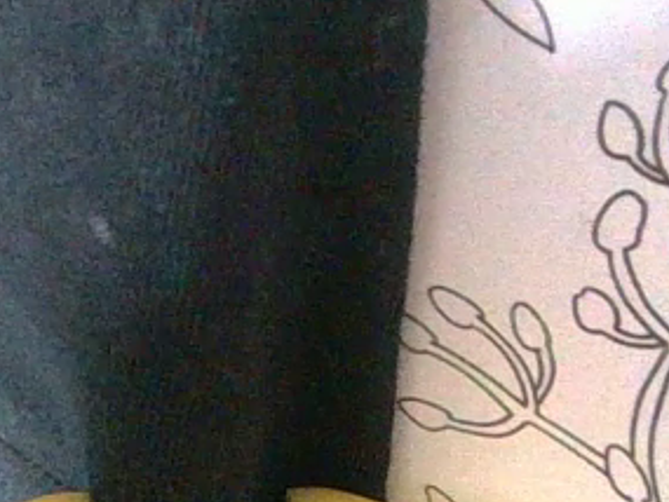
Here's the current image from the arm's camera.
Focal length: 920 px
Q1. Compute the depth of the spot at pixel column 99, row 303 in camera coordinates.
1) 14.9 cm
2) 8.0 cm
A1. 2) 8.0 cm

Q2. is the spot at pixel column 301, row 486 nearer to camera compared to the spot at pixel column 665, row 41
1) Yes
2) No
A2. 2) No

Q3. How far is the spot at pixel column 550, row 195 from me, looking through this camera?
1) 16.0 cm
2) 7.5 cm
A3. 2) 7.5 cm

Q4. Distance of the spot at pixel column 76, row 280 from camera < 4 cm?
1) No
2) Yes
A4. 1) No

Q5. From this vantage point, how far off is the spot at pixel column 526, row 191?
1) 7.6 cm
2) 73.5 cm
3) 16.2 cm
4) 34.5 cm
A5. 1) 7.6 cm

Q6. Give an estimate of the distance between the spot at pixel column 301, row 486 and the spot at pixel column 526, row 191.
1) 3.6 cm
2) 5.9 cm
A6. 1) 3.6 cm

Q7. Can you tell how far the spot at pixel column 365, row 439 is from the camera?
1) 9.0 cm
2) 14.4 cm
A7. 1) 9.0 cm

